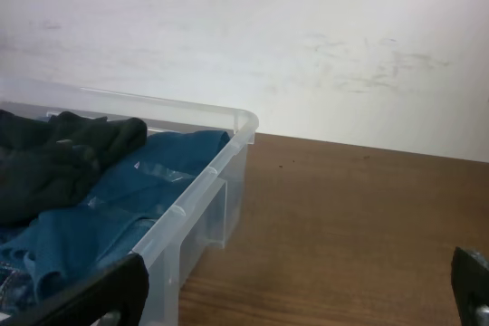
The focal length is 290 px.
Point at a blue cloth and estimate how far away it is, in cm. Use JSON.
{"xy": [79, 236], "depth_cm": 20.4}
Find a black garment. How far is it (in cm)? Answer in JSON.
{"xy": [59, 152], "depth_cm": 24.7}
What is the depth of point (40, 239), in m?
0.19
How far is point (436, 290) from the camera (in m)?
0.32
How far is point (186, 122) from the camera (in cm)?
36.1
